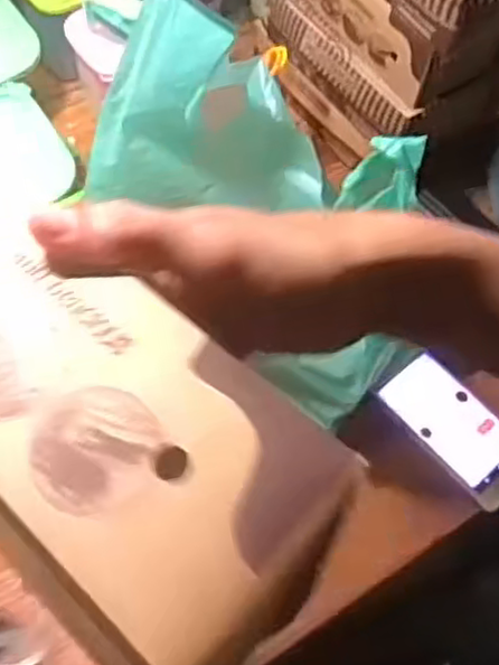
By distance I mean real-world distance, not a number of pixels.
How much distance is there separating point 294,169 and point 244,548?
1.083 ft

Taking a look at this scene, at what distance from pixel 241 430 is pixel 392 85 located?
1.753ft

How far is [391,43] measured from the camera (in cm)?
63.6

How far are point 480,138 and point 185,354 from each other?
0.63 m

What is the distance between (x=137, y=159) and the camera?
0.47m

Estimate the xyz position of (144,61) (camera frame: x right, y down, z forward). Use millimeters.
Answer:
(-60, -155, 418)

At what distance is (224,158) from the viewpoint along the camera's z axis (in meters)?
0.49

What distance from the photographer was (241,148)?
48.3 cm

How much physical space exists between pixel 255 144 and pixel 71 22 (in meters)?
0.34

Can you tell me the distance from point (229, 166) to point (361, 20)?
0.832ft

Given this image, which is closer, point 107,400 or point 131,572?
point 131,572

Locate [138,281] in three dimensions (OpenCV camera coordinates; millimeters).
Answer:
(-33, -15, 224)

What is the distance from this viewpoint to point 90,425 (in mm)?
194

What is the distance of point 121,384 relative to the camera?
0.20 meters

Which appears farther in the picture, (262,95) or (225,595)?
(262,95)

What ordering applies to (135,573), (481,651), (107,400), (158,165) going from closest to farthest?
(135,573)
(107,400)
(158,165)
(481,651)

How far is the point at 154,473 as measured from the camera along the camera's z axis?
189 millimetres

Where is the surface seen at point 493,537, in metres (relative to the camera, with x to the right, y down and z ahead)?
(0.328, 0.276, 1.144)

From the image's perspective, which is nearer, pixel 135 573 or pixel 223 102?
pixel 135 573

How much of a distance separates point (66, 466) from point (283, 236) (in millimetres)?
100

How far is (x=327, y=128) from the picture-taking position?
77.7 centimetres

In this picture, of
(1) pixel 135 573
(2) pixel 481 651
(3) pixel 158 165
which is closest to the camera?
(1) pixel 135 573

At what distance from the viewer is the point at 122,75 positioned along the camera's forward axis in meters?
0.43
